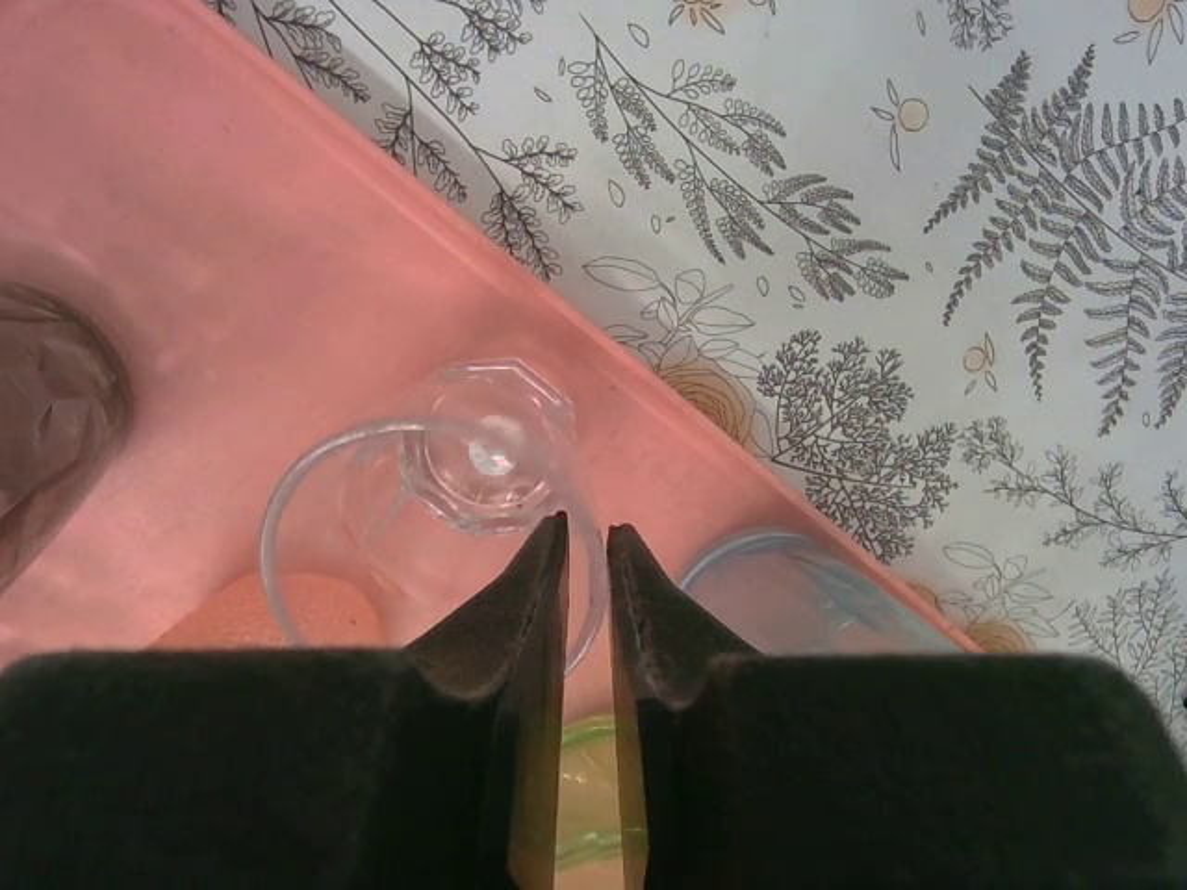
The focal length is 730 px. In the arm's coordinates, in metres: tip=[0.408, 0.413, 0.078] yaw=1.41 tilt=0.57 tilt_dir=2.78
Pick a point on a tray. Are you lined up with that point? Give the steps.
Tray: pixel (223, 223)
Going straight down, the gripper lands at: (566, 450)
Gap right in the image ≈ -0.082 m
Gap up in the image ≈ 0.061 m
Image right, in the arm's axes = (cos(yaw), sin(yaw)) = (cos(1.41), sin(1.41)) = (0.160, 0.987)
Image up, in the arm's axes = (-sin(yaw), cos(yaw)) = (-0.987, 0.160)
Move = gap right · image right + gap up · image up = -0.082 · (0.160, 0.987) + 0.061 · (-0.987, 0.160) = (-0.073, -0.071) m
Goal = tip + move = (0.408, 0.413) + (-0.073, -0.071) = (0.335, 0.342) m
Distance to move = √((-0.073)² + (-0.071)²) = 0.102 m
Lined up (within 0.02 m)? 0.102 ≥ 0.02, so no
